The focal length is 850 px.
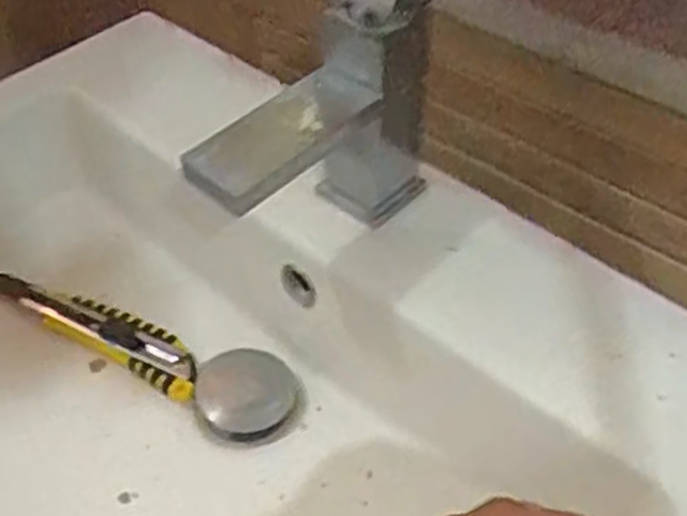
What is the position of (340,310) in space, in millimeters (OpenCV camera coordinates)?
(-2, 33, 541)

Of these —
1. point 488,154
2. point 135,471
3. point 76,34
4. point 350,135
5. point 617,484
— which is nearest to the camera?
point 617,484

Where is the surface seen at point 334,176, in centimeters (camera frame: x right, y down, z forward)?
(-0.5, -4.9, 51.8)

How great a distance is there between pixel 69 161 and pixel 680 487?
0.483 metres

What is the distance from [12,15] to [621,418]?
1.565 ft

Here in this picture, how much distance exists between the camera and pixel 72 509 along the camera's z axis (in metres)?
0.500

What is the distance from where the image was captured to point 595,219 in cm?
61.0

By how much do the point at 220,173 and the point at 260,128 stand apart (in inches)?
1.47

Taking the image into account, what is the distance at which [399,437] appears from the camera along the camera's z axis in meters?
0.533

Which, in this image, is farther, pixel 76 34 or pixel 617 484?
pixel 76 34

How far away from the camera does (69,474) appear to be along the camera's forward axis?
1.694 feet

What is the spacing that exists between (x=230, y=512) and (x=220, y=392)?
8.4 centimetres

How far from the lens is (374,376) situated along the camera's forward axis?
1.785 ft

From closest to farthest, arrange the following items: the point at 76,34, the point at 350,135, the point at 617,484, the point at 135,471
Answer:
the point at 617,484, the point at 350,135, the point at 135,471, the point at 76,34

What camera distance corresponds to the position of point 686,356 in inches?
18.07

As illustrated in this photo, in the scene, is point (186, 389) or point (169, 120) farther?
point (169, 120)

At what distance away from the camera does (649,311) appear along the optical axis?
478 mm

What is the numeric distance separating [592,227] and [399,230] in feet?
0.537

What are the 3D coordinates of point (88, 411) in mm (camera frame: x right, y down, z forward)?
(-166, 100, 553)

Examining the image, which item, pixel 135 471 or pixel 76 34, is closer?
pixel 135 471

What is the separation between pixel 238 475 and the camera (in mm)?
528

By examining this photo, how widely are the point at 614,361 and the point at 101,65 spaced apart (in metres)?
0.431

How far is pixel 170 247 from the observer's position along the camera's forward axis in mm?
598
